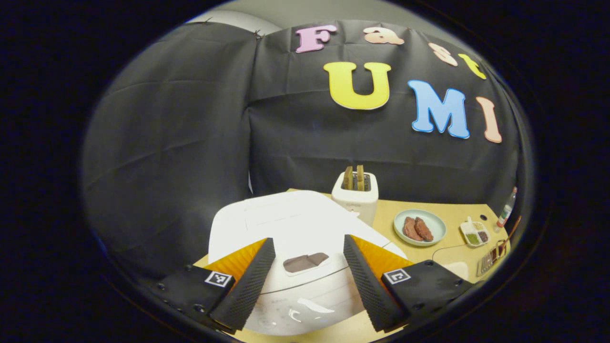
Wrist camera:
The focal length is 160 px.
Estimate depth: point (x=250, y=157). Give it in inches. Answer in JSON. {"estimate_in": 40.4}
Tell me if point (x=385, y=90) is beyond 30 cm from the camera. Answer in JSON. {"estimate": true}
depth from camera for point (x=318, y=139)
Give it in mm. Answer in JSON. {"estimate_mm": 790}
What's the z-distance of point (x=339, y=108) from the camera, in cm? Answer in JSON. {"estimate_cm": 69.4}
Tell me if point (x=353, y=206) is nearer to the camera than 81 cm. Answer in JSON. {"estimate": true}
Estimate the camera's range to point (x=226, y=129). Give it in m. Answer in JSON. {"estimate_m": 0.817}
